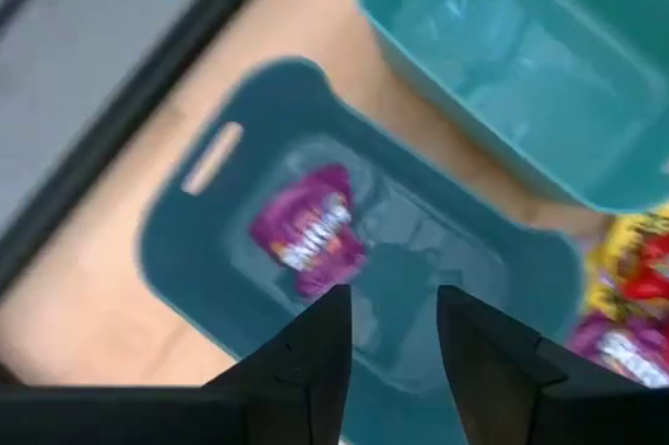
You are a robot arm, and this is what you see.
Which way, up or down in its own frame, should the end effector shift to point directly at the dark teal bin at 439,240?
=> Down.
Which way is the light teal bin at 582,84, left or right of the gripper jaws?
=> Right.
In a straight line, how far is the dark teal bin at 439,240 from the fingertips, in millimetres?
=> About 166 mm.
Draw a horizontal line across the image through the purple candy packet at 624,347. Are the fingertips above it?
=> Yes.
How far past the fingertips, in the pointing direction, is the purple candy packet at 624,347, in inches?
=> About 4.1 in.
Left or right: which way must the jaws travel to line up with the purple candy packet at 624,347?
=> Right.
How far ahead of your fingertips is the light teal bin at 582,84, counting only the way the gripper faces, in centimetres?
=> About 19.2 cm.
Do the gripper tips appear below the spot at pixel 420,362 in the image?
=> No.
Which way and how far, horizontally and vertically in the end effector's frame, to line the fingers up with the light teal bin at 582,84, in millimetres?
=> 134 mm to the right, 56 mm up.
